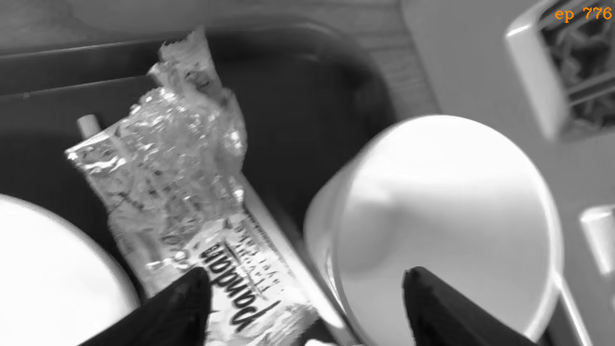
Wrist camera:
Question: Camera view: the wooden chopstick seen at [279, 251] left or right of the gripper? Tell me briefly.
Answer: Should be left.

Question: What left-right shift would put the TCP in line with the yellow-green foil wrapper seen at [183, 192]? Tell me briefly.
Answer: 5.5 centimetres to the left, approximately.

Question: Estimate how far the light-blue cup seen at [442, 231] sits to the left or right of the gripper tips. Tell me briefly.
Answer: Roughly 6.3 centimetres to the right for the light-blue cup seen at [442, 231].

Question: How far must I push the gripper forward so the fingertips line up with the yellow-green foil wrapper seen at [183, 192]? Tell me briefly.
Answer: The yellow-green foil wrapper seen at [183, 192]: 4.8 centimetres.

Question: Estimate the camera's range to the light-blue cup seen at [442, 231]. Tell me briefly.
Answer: Roughly 14.6 centimetres from the viewpoint.

